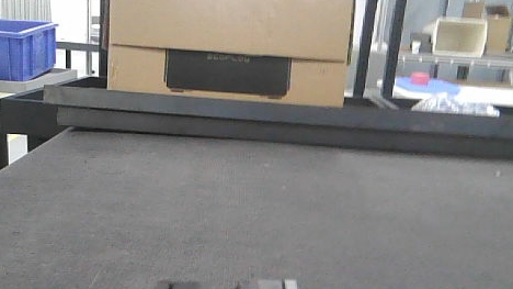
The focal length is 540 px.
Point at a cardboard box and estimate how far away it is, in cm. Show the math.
Location: (201, 39)
Edges: (110, 32), (347, 49)
Size in pixels = √((347 − 110)² + (49 − 32)²) = 238 px
Real size ≈ 45.2 cm
Depth = focal length × real size ÷ size in pixels = 540 × 45.2 ÷ 238 = 102.6 cm
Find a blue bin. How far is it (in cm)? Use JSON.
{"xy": [15, 49], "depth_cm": 160.3}
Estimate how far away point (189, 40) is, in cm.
103.4
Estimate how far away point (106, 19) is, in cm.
104.0
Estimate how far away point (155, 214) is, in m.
0.642
